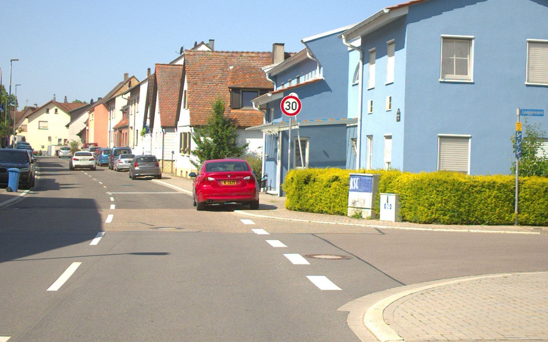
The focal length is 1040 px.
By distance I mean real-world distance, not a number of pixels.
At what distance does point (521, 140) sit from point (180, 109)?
48.0 meters

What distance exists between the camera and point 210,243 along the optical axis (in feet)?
61.4

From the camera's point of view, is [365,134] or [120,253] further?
[365,134]

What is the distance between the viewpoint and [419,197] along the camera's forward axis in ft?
80.9

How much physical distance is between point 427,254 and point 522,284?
419 centimetres

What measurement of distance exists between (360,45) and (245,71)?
79.9ft

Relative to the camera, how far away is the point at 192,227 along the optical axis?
74.3ft

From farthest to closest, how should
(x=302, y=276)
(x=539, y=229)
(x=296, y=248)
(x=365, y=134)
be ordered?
(x=365, y=134), (x=539, y=229), (x=296, y=248), (x=302, y=276)

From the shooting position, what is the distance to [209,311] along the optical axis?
417 inches

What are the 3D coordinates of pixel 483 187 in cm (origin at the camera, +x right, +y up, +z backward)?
(481, -38, -2407)

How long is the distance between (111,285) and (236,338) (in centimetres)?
380

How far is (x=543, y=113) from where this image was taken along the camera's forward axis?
2961 centimetres

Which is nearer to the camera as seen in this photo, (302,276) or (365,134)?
(302,276)

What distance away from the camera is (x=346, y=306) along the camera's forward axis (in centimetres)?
1101

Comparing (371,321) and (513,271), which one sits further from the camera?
(513,271)

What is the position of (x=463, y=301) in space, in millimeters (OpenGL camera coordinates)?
(2069, -1427, -11449)

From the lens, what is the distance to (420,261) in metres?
16.3

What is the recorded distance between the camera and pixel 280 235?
21.0m

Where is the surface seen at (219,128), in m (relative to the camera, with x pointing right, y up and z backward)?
(-3.16, 2.44, -60.12)

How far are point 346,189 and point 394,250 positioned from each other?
8871mm

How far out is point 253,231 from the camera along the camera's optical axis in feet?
71.6

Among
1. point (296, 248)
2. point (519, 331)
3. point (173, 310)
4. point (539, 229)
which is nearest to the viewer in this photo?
point (519, 331)

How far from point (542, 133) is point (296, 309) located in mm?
20042
